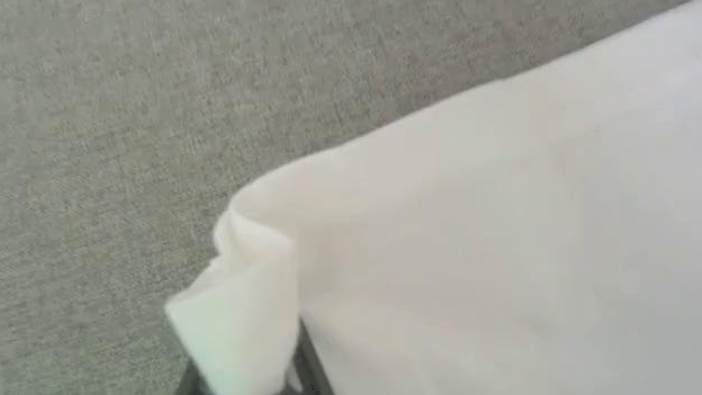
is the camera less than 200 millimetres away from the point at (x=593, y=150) yes
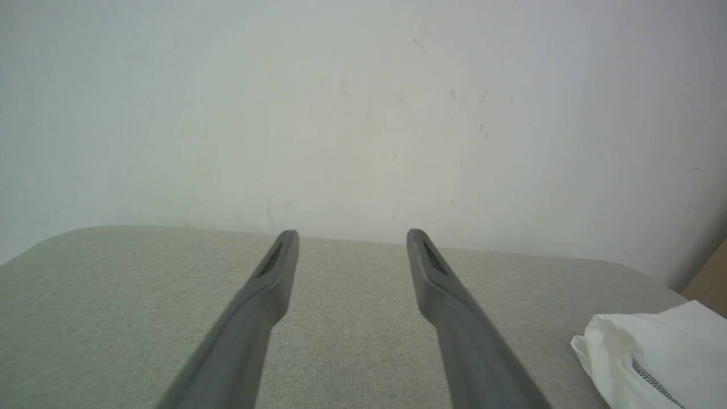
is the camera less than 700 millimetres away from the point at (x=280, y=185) yes
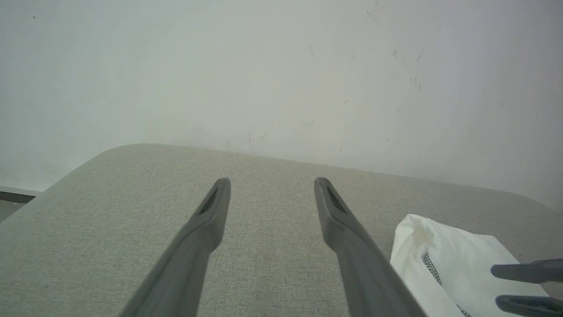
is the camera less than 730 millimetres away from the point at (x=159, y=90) yes
